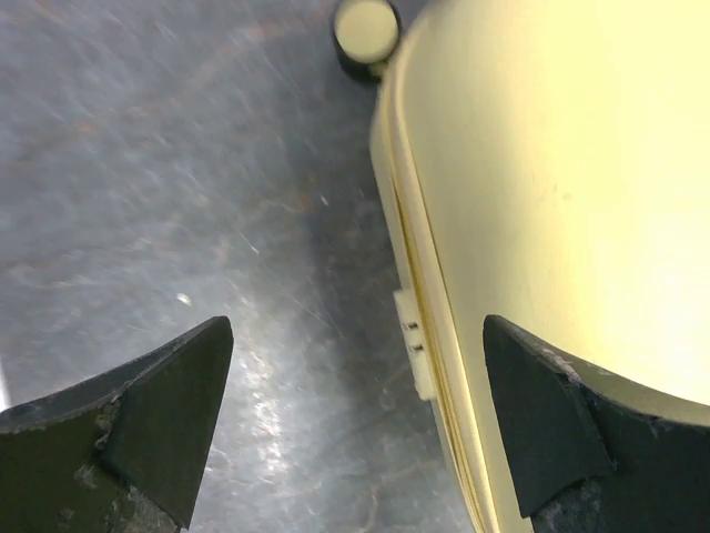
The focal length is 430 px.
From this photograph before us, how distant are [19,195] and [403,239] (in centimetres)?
30.4

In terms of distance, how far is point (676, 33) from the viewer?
0.166 m

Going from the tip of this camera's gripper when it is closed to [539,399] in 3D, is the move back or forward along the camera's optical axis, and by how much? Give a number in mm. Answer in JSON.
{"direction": "back", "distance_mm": 49}

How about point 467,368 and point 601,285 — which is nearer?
point 601,285

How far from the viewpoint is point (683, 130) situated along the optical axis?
167 millimetres

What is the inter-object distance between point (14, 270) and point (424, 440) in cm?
37.4

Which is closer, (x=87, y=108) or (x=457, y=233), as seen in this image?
(x=457, y=233)

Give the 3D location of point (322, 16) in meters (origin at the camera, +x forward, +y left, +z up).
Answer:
(0.372, 0.034, 0.216)

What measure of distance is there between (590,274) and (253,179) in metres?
0.280

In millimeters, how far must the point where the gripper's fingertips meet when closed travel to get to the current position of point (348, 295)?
236

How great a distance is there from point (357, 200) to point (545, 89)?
226 mm

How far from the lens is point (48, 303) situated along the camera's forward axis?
13.53 inches

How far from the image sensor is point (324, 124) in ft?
1.234

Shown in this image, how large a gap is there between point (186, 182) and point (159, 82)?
0.084 metres

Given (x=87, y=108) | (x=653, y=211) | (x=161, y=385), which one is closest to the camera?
(x=161, y=385)

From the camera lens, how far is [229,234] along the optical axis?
1.200 ft

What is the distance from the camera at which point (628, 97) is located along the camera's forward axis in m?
0.164

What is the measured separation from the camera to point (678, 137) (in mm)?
167

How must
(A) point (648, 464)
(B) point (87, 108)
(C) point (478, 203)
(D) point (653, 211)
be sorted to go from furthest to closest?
(B) point (87, 108), (C) point (478, 203), (D) point (653, 211), (A) point (648, 464)

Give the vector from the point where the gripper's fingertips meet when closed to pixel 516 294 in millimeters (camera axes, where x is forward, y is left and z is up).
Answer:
(47, -72, 6)

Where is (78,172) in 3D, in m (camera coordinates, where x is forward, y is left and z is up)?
(0.344, 0.228, 0.075)

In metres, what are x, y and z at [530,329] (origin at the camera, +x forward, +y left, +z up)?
(0.193, -0.075, -0.028)

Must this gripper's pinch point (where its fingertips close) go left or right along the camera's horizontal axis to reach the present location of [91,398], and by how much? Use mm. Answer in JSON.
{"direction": "left", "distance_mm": 47}

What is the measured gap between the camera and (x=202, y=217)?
0.361m

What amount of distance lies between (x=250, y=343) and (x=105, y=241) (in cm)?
14.4

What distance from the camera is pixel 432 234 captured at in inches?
9.46

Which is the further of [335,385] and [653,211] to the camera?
[335,385]
